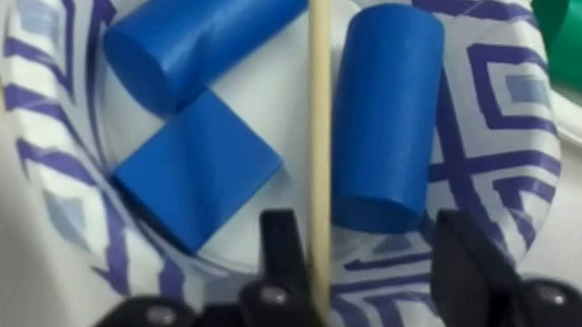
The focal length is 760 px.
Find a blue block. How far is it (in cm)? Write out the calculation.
Pixel: (195, 173)
Edge pixels: (158, 132), (235, 211)
Span in pixels = sqrt((235 - 158)^2 + (211 - 132)^2) = 110 px
Actual span: about 2.9 cm
Distance from the camera = focal length * actual span / span in pixels = 760 * 2.9 / 110 = 20.0 cm
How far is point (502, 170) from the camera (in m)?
0.208
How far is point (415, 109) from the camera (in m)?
0.207
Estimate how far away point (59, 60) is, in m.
0.184
